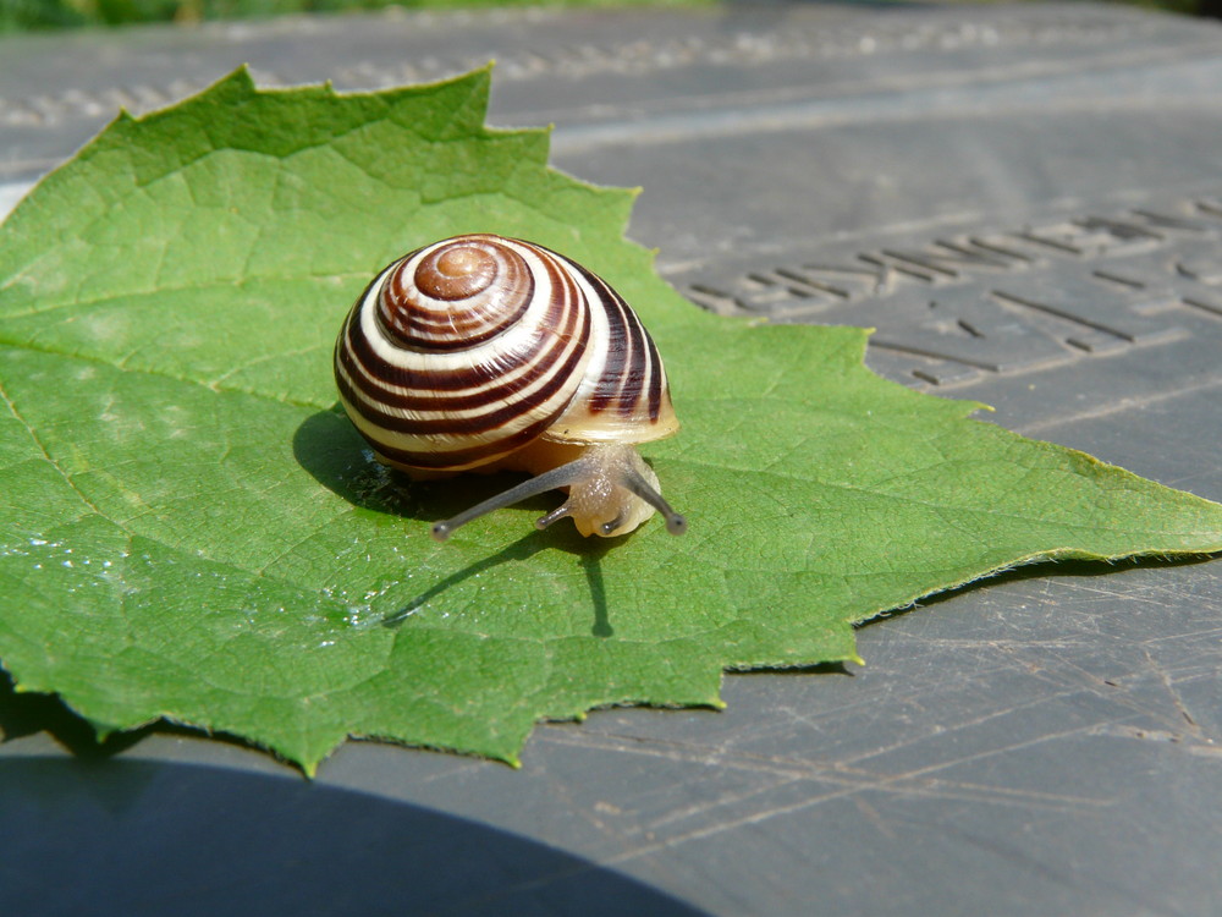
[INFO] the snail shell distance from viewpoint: 11 cm.
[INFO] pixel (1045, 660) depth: 9 cm.
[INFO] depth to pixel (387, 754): 9 cm.
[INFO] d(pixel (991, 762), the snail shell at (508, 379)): 4 cm.
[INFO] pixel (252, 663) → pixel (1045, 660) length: 4 cm.
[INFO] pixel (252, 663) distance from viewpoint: 9 cm.
